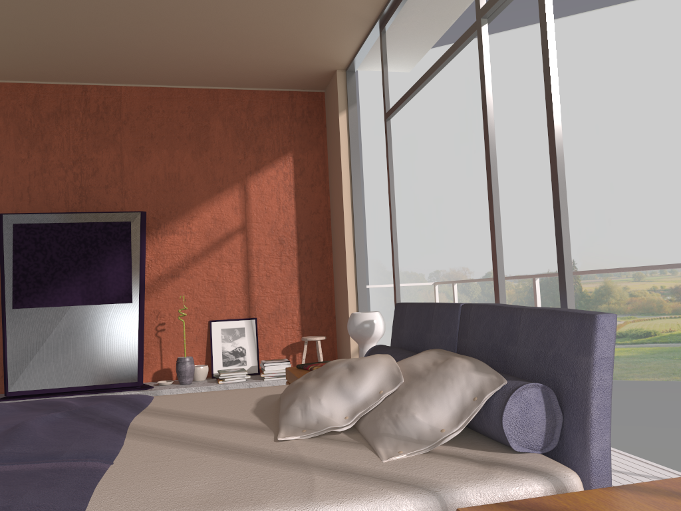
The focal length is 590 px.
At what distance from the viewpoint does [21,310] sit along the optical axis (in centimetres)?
500

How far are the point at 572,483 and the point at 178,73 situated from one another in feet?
16.9

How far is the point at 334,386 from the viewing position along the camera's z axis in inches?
79.9

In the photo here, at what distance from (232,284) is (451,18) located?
3.14 m

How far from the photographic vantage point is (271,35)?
4.84m

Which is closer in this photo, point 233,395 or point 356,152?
point 233,395

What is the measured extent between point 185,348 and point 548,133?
4.23m

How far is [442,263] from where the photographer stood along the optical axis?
2254cm

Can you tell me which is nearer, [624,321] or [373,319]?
[373,319]

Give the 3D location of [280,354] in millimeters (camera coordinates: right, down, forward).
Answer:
(-596, 989, 5904)

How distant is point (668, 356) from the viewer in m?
19.1

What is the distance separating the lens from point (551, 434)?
1604 millimetres

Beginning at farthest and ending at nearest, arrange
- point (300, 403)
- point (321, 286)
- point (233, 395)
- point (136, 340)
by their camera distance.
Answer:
point (321, 286) → point (136, 340) → point (233, 395) → point (300, 403)

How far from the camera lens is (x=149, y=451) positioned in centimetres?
181

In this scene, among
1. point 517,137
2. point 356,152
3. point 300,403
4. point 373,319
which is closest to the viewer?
point 300,403

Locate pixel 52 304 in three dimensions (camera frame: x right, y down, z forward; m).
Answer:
(-2.47, 0.42, 5.05)

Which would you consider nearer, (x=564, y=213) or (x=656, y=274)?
(x=564, y=213)

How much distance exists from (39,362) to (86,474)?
3.91 m

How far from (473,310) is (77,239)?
13.4 ft

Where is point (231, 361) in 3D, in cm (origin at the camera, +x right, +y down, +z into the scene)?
(-106, 103, 571)

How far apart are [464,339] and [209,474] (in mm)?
1131

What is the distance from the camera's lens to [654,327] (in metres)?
19.3

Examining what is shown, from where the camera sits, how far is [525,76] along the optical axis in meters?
21.4
